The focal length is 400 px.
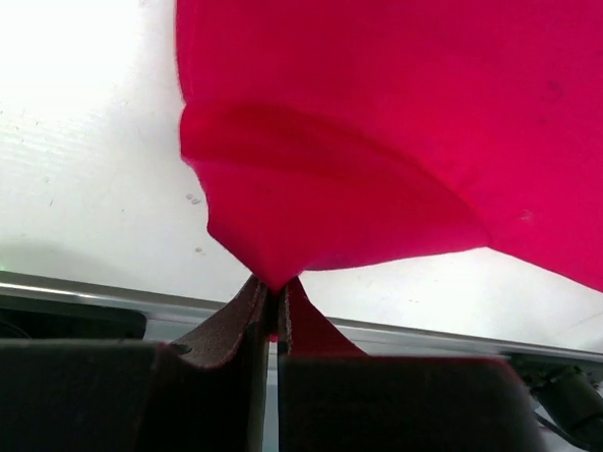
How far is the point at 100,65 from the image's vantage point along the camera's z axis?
0.615 feet

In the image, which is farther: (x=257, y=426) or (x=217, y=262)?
(x=217, y=262)

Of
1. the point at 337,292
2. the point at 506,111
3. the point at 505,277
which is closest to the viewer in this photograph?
the point at 506,111

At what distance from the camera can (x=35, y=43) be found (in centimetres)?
17.6

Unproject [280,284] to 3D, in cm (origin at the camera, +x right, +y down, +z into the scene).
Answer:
(-0.7, 1.8, 12.3)

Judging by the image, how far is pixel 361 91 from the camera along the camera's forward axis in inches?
8.49

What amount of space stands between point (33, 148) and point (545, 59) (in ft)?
0.938

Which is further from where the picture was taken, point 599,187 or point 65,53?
point 599,187

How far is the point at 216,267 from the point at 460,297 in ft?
0.759

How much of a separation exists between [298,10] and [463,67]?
99 mm

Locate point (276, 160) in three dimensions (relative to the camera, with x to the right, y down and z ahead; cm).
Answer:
(-1.4, -3.7, 22.5)

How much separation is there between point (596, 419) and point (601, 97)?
1.269 feet

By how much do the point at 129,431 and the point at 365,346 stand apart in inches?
14.83

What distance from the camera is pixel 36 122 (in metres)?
0.196

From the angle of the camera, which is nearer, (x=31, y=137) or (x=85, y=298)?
(x=31, y=137)

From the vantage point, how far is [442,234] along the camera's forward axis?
28.9cm

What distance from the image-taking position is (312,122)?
220mm

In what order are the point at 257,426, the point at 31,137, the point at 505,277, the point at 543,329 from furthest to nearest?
1. the point at 543,329
2. the point at 505,277
3. the point at 31,137
4. the point at 257,426

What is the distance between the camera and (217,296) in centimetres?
29.8

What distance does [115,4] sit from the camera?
17.5 cm

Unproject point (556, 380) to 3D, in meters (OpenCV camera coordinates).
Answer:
(0.317, 0.191, 0.493)

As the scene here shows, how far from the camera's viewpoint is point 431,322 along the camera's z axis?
38.7cm

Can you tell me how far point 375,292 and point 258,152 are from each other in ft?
0.580
